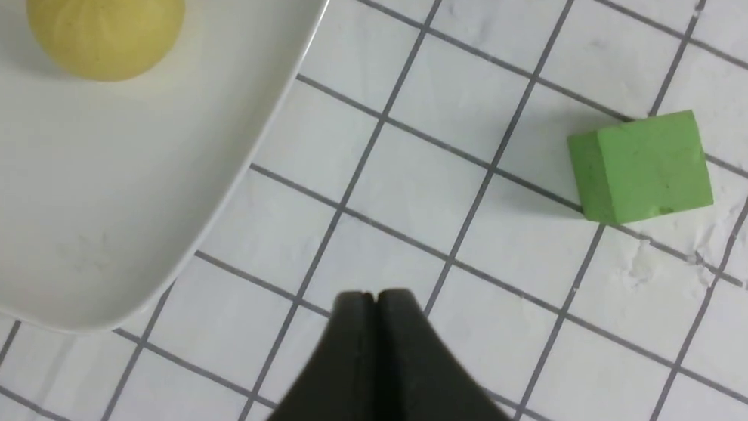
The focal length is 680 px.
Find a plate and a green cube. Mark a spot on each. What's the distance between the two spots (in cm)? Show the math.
Plate: pixel (43, 180), depth ≈ 25.9 cm
Green cube: pixel (637, 159), depth ≈ 22.7 cm
Difference in the image plane ≈ 21.0 cm
Depth difference = 25.9 - 22.7 = 3.2 cm
Straight-line distance = √(difference in the image plane² + depth difference²) = √(21.0² + 3.2²) = 21.2 cm
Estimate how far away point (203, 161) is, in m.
0.255
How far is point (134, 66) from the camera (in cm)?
24.2
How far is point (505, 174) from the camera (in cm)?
26.0
